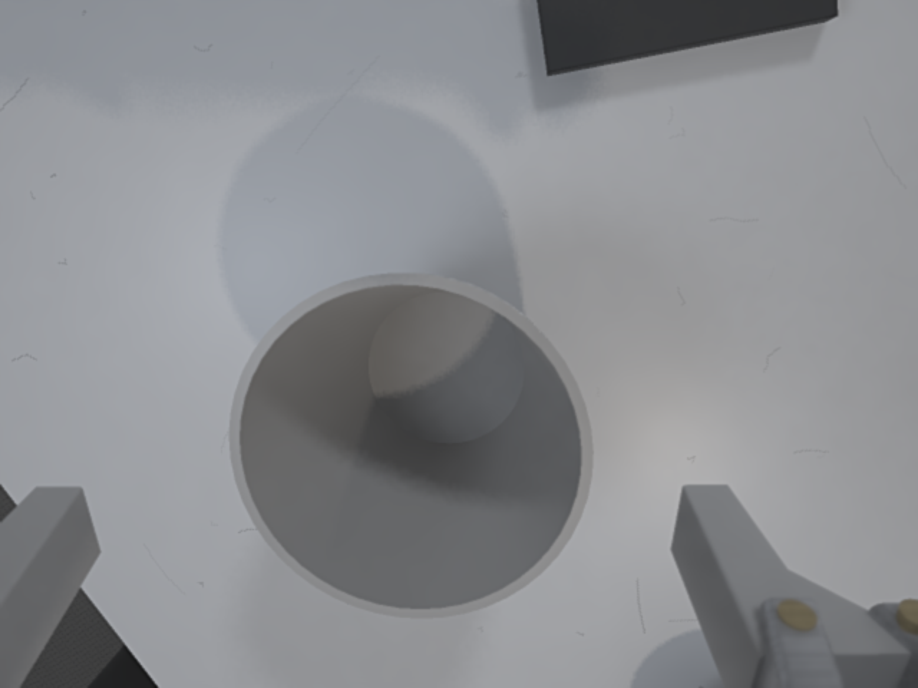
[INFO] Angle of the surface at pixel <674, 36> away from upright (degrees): 90
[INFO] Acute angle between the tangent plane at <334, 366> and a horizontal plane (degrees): 78
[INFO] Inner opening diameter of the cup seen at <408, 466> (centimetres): 8.6
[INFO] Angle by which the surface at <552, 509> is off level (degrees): 81
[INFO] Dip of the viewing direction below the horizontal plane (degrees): 75
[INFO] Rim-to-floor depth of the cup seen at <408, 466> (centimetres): 8.0
